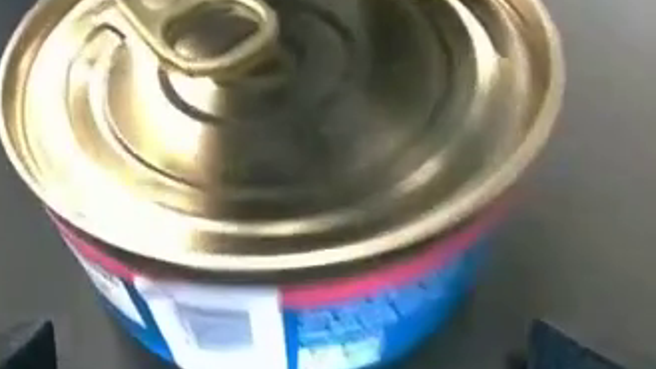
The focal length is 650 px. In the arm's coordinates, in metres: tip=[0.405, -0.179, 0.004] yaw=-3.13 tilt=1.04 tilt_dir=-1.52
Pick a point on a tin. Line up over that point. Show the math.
Tin: pixel (280, 86)
Going straight down, the gripper lands at: (294, 344)
Gap right in the picture: about -0.001 m
Gap up in the picture: about 0.022 m
Picture right, in the arm's axes = (cos(yaw), sin(yaw)) = (cos(-3.13), sin(-3.13)) = (-1.000, -0.012)
Picture up, in the arm's axes = (-sin(yaw), cos(yaw)) = (0.012, -1.000)
Move = gap right * picture right + gap up * picture up = -0.001 * (-1.000, -0.012) + 0.022 * (0.012, -1.000) = (0.001, -0.022) m
New position = tip + move = (0.405, -0.179) + (0.001, -0.022) = (0.406, -0.201) m
Distance to move = sqrt(0.001^2 + (-0.022)^2) = 0.022 m
Lined up before the move (within 0.02 m)? 0.022 >= 0.02, so no
